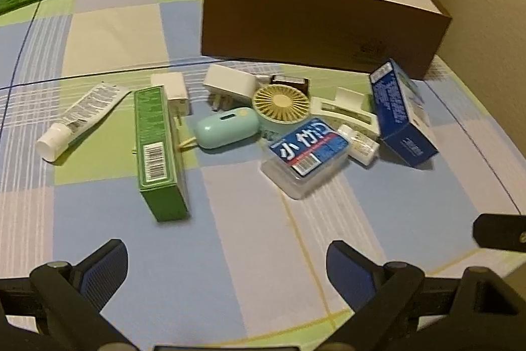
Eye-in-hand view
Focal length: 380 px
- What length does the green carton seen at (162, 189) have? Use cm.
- Approximately 12.8 cm.
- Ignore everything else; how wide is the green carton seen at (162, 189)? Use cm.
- 3.5 cm, roughly.
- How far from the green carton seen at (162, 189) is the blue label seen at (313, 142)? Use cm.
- Straight line: 16.1 cm.
